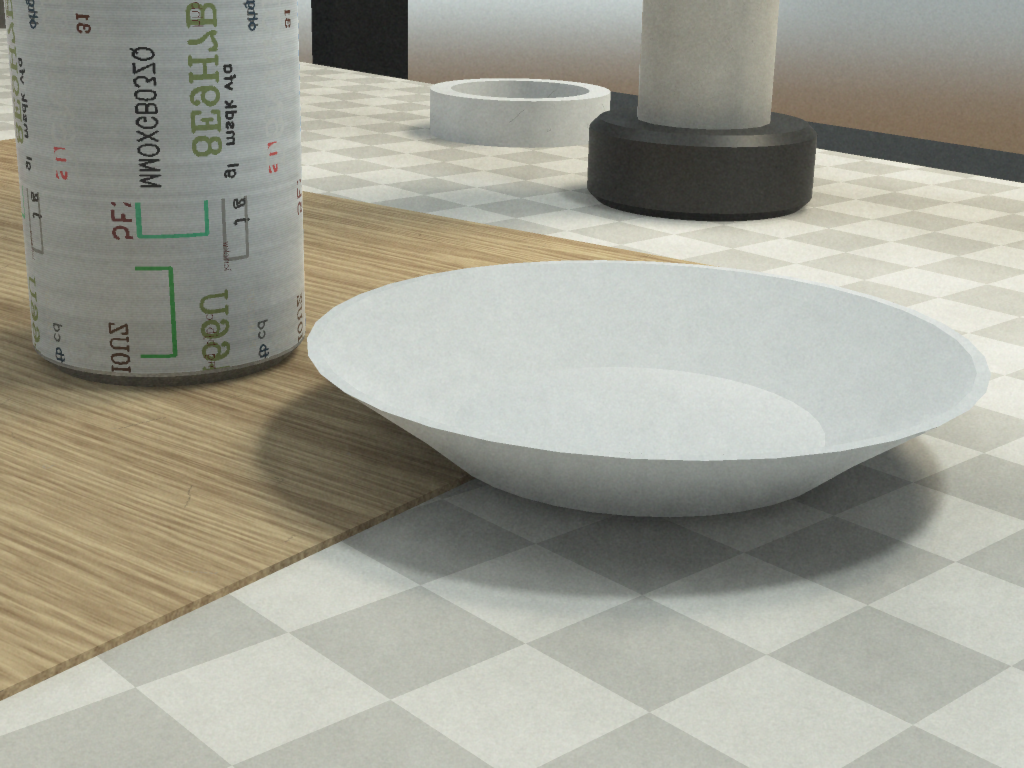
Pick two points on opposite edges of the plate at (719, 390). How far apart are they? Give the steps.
True size ≈ 13.7 cm
Edges: (328, 379), (979, 398)
Apparent size = √((979 − 328)² + (398 − 379)²) = 651 px
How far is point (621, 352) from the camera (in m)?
0.40
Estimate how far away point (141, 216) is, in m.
0.36
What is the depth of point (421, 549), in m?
0.29
